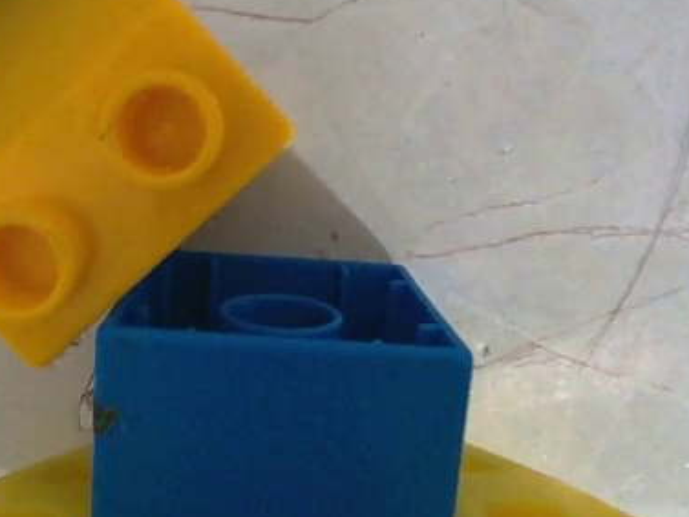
the yellow lego near 77,203 or the surface at 501,417 nearer to camera

the yellow lego near 77,203

the surface at 10,278 or the surface at 552,31 nearer to camera

the surface at 10,278

the surface at 79,391 or the blue lego near 280,435 nearer to camera

the blue lego near 280,435

the surface at 629,189 or the surface at 19,506 nearer to camera

the surface at 19,506

Determine the distance from the surface at 629,189 to the blue lego near 280,435. Report lengths in centimeters.

5.8 cm

